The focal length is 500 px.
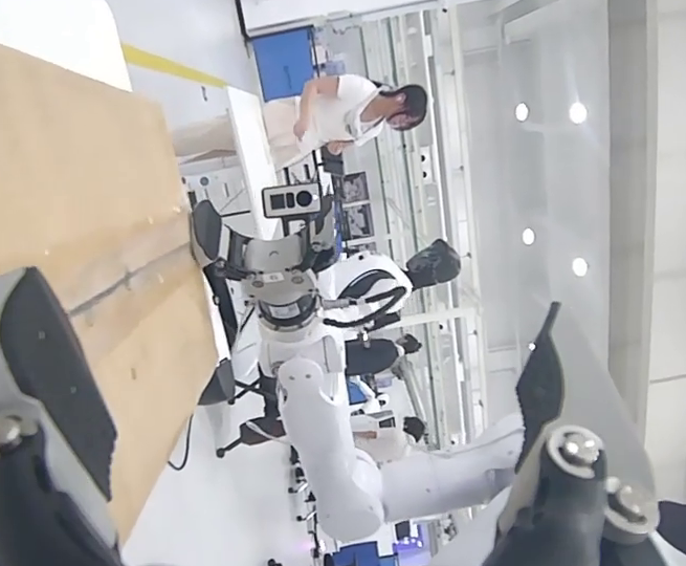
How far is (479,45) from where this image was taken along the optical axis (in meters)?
6.302

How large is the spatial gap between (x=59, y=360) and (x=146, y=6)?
139.51 inches

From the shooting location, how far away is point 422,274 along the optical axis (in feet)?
7.528

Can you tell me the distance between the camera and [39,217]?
0.206 m

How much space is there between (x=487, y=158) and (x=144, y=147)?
266.26 inches

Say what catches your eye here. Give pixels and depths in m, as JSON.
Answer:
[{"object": "box", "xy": [18, 149], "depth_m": 0.199}]

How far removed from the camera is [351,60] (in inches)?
269.20

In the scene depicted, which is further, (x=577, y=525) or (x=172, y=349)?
(x=172, y=349)

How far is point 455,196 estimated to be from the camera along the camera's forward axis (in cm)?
681.7

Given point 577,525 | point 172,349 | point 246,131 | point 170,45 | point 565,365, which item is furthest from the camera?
point 170,45

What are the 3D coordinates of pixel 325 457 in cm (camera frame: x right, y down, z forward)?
(-2.2, 22.5, 64.5)

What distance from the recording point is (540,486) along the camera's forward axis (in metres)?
0.080

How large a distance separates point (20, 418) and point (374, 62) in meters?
7.405

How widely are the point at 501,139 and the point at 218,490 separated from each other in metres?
5.492

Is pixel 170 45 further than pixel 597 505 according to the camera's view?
Yes

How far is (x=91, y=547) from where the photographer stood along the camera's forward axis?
65mm

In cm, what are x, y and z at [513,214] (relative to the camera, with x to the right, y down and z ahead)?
(224.3, -90.7, 678.2)

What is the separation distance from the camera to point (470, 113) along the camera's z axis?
6513 millimetres
